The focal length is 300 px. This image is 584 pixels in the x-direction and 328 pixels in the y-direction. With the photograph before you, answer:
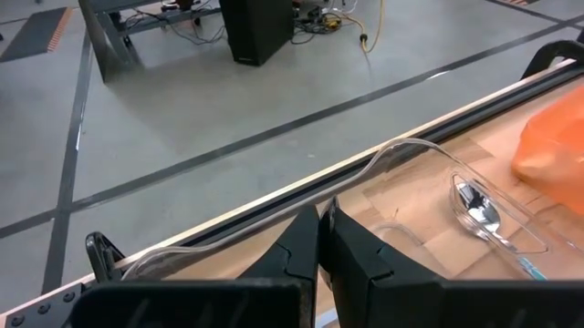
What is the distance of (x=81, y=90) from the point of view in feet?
7.49

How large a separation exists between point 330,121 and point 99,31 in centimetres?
193.1

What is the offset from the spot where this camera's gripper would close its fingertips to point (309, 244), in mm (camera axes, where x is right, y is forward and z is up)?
(-6, -36, 0)

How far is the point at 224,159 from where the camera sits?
1619 millimetres

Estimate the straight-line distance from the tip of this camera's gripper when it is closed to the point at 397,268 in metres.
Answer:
0.05

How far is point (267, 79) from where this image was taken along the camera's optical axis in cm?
215.5

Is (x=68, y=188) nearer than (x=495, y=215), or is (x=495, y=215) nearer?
(x=495, y=215)

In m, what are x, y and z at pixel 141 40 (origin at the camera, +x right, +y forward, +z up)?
(-1.479, 2.839, 1.223)

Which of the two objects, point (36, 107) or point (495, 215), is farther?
point (36, 107)

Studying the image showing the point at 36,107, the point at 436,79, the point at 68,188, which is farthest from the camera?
the point at 36,107

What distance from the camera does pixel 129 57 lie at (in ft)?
8.50

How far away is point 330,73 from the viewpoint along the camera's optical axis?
2.14 meters

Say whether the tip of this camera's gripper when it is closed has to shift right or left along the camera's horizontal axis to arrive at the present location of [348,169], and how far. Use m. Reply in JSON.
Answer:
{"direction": "right", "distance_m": 0.053}

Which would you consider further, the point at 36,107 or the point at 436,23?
the point at 436,23

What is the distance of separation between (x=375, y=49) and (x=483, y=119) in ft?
6.99

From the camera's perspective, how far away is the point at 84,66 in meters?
2.57

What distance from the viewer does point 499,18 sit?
251.1cm

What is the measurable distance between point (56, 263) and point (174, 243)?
53.84 inches

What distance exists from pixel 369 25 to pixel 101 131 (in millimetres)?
2303

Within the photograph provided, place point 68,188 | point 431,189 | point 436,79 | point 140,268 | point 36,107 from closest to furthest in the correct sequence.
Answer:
1. point 140,268
2. point 431,189
3. point 68,188
4. point 436,79
5. point 36,107

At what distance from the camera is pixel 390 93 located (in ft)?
6.26

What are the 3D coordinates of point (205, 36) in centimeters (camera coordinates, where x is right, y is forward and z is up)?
(-81.0, 268.0, 118.4)

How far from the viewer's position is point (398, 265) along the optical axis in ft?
0.21

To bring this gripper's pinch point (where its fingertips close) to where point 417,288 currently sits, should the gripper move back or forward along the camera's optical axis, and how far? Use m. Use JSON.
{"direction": "back", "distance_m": 0.068}

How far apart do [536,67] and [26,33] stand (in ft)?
14.68

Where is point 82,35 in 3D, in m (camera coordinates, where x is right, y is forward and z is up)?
(-2.213, 3.051, 1.365)

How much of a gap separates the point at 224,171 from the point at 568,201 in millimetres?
1417
